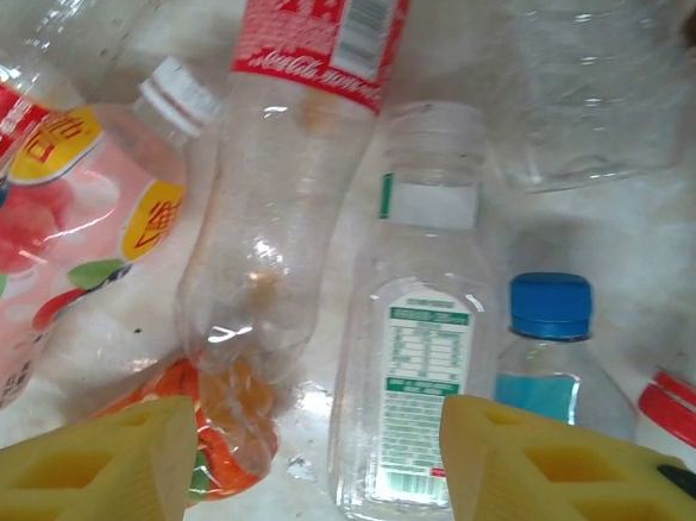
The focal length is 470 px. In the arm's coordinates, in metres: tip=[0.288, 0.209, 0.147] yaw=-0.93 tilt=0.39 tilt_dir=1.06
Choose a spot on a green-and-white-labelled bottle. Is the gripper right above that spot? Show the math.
Green-and-white-labelled bottle: at (417, 332)
Spot straight below the gripper: (353, 315)
Gap right in the picture ~ 0.023 m
Gap up in the picture ~ -0.005 m
Picture right, in the arm's axes = (cos(yaw), sin(yaw)) = (cos(-0.93), sin(-0.93)) = (0.598, -0.802)
Picture up, in the arm's axes = (-sin(yaw), cos(yaw)) = (0.802, 0.598)
Move = gap right * picture right + gap up * picture up = 0.023 * (0.598, -0.802) + (-0.005) * (0.802, 0.598) = (0.010, -0.021) m
New position = tip + move = (0.288, 0.209) + (0.010, -0.021) = (0.298, 0.188) m
Distance to move = sqrt(0.010**2 + (-0.021)**2) = 0.023 m
Lined up (within 0.02 m)? 0.023 >= 0.02, so no
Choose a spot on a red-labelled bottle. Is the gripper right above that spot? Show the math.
Red-labelled bottle: at (281, 189)
Spot straight below the gripper: (353, 315)
Gap right in the picture ~ -0.030 m
Gap up in the picture ~ 0.047 m
Picture right, in the arm's axes = (cos(yaw), sin(yaw)) = (cos(-0.93), sin(-0.93)) = (0.598, -0.802)
Picture up, in the arm's axes = (-sin(yaw), cos(yaw)) = (0.802, 0.598)
Move = gap right * picture right + gap up * picture up = -0.030 * (0.598, -0.802) + 0.047 * (0.802, 0.598) = (0.020, 0.052) m
New position = tip + move = (0.288, 0.209) + (0.020, 0.052) = (0.308, 0.261) m
Distance to move = sqrt(0.020**2 + 0.052**2) = 0.056 m
Lined up (within 0.02 m)? 0.056 >= 0.02, so no
